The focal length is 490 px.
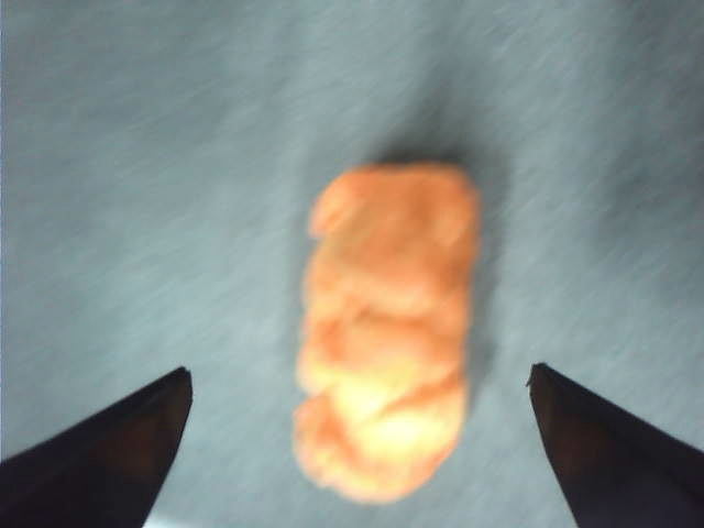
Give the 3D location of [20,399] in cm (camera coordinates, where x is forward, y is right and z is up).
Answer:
(24.5, -16.8, -6.8)

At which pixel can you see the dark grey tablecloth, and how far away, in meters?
[133,165], 0.221 meters

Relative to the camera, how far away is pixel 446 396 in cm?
17.1

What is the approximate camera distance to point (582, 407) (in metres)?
0.098

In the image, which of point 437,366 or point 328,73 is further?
point 328,73

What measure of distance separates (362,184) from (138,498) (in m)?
0.118

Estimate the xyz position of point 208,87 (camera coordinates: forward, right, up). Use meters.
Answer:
(0.209, -0.064, 0.074)

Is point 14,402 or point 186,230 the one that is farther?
point 14,402

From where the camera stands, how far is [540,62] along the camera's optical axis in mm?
177

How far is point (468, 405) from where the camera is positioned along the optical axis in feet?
0.627

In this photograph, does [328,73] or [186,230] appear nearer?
[328,73]

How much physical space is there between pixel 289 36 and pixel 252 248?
8.6cm

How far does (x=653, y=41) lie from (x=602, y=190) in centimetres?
5.2

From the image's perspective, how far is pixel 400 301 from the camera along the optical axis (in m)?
0.163

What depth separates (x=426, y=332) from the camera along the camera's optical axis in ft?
0.542

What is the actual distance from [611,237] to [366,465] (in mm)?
117

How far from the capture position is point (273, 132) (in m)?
0.203

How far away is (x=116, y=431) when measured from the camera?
91mm

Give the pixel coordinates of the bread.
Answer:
(385, 331)
